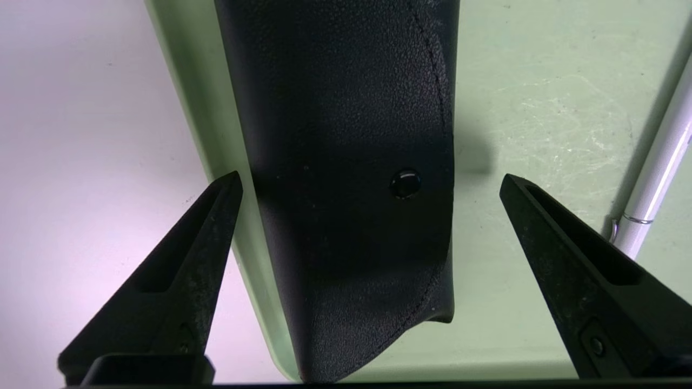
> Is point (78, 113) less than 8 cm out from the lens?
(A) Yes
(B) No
(B)
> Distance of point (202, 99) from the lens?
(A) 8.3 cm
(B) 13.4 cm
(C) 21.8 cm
(B)
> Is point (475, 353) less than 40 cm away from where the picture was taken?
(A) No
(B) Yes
(B)
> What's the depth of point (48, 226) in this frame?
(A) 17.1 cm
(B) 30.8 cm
(A)
